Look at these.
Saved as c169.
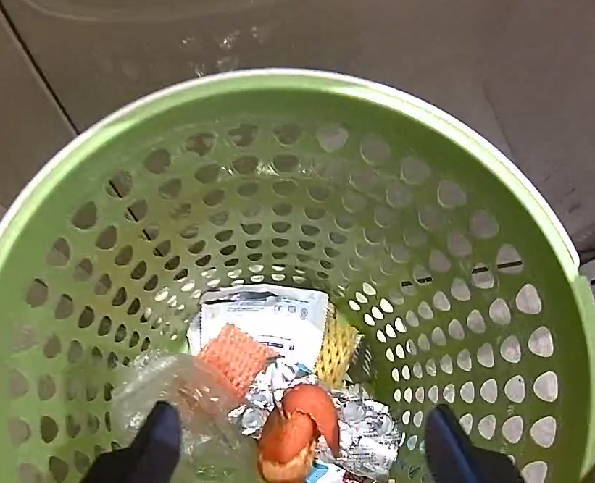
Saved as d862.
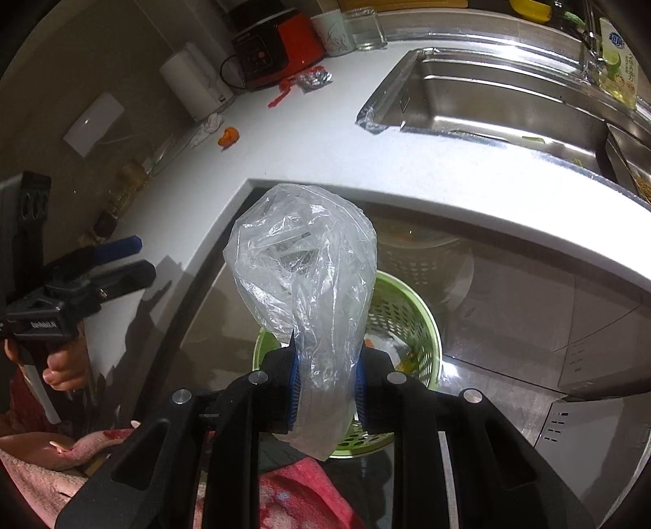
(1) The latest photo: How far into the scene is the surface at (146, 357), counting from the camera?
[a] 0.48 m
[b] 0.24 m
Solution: b
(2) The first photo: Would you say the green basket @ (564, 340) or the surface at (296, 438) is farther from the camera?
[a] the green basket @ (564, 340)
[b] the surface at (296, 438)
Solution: b
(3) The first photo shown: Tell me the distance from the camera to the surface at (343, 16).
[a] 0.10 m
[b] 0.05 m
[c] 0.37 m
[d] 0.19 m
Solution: d
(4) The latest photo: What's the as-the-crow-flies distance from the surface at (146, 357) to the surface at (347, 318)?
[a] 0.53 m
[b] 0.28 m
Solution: b
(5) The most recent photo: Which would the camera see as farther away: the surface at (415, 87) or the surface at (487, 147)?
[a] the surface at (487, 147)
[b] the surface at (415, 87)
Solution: b
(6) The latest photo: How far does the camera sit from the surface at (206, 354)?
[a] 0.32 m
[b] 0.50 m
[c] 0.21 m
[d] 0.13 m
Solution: a
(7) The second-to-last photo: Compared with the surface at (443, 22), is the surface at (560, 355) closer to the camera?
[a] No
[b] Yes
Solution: b
